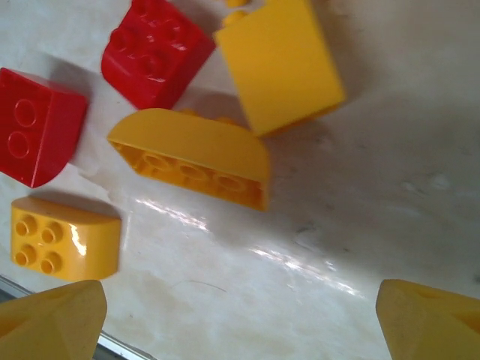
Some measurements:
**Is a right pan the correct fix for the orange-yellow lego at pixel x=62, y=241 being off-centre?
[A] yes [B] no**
B

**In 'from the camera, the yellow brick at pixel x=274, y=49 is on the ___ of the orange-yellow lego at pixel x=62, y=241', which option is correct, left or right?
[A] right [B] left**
A

